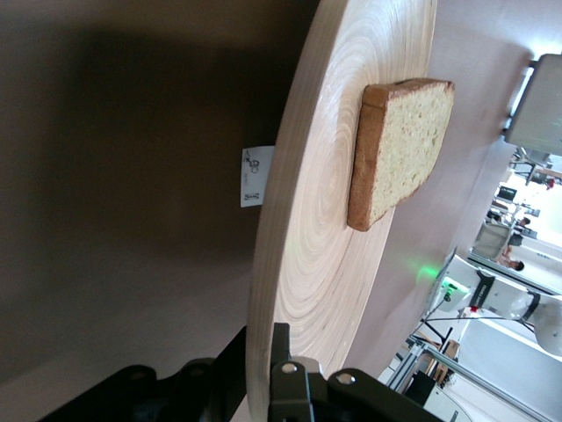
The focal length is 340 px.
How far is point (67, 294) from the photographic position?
14.3 centimetres

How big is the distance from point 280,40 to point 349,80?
0.050 metres

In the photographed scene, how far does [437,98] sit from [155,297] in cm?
22.4

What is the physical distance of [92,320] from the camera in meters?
0.158

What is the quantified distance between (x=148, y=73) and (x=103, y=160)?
0.039 meters

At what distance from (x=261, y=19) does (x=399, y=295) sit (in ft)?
2.206

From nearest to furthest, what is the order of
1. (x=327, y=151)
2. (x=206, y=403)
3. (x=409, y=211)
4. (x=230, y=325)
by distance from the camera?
(x=206, y=403), (x=327, y=151), (x=230, y=325), (x=409, y=211)

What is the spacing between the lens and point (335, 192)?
0.189 metres

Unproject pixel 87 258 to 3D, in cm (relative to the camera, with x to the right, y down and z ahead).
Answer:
(-8.4, 1.8, 14.4)

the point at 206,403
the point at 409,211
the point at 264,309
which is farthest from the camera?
the point at 409,211

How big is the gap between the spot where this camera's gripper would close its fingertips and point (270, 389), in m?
0.057

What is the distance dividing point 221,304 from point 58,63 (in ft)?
0.548

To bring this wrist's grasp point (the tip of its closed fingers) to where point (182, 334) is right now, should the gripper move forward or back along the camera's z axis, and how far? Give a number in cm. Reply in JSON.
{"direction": "forward", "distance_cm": 4.8}

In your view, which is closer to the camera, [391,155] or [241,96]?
[241,96]

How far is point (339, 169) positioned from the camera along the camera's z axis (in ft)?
0.599

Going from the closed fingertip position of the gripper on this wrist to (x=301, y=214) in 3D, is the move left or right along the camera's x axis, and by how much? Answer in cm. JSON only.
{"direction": "right", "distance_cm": 1.9}

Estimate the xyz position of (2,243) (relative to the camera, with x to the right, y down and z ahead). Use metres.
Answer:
(-0.098, 0.010, 0.118)

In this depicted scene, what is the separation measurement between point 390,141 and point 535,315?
3.810 ft

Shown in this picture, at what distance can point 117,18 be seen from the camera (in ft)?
0.390

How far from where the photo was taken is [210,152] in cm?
17.4

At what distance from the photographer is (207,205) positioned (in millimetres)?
187

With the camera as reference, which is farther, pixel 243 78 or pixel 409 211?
pixel 409 211

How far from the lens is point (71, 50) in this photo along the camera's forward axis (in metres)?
0.112

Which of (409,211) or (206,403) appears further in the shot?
(409,211)

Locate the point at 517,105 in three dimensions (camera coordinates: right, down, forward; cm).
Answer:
(65.5, -30.8, 94.4)

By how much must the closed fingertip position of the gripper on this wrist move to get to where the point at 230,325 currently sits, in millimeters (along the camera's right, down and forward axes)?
(-29, 19, 85)

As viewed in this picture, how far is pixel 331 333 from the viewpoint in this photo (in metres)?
0.268
